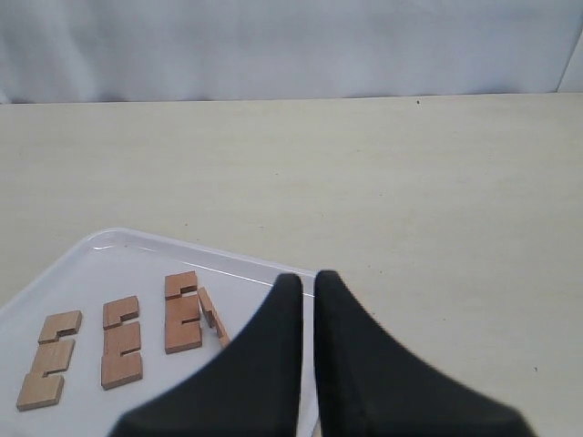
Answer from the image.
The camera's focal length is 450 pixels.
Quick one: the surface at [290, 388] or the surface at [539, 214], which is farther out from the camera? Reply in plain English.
The surface at [539, 214], by depth.

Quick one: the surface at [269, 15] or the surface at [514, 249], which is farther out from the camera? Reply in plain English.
The surface at [269, 15], by depth.

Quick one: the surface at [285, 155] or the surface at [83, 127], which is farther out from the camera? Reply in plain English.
The surface at [83, 127], by depth.

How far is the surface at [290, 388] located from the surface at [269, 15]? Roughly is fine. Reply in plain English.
Somewhere around 61 centimetres.

